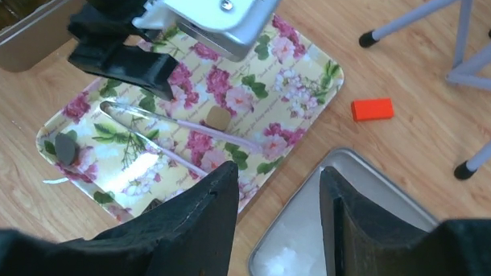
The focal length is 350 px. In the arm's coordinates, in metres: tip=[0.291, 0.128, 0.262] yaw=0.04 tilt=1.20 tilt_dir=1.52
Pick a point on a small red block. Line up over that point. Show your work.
Small red block: at (369, 109)
Spot straight below the gripper: (242, 212)
Offset right in the picture ≈ 0.151 m
Offset up in the picture ≈ 0.124 m
Picture right, in the arm's axes = (cos(yaw), sin(yaw)) = (cos(0.04), sin(0.04)) = (0.999, 0.040)
Picture up, in the arm's axes = (-sin(yaw), cos(yaw)) = (-0.040, 0.999)
Move = offset right · picture right + offset up · picture up = 0.151 · (0.999, 0.040) + 0.124 · (-0.040, 0.999) = (0.146, 0.130) m
Goal = tip + move = (0.291, 0.128) + (0.146, 0.130) = (0.437, 0.258) m
Length of the move = √(0.146² + 0.130²) = 0.195 m
Lined up before the move (within 0.02 m)? 0.195 ≥ 0.02, so no
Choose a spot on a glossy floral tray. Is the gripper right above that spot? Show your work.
Glossy floral tray: at (274, 89)
Spot straight below the gripper: (242, 212)
Offset right in the picture ≈ 0.034 m
Offset up in the picture ≈ 0.146 m
Picture right, in the arm's axes = (cos(yaw), sin(yaw)) = (cos(0.04), sin(0.04)) = (0.999, 0.040)
Picture up, in the arm's axes = (-sin(yaw), cos(yaw)) = (-0.040, 0.999)
Move = offset right · picture right + offset up · picture up = 0.034 · (0.999, 0.040) + 0.146 · (-0.040, 0.999) = (0.028, 0.147) m
Goal = tip + move = (0.291, 0.128) + (0.028, 0.147) = (0.319, 0.275) m
Length of the move = √(0.028² + 0.147²) = 0.150 m
Lined up (within 0.02 m)? 0.150 ≥ 0.02, so no
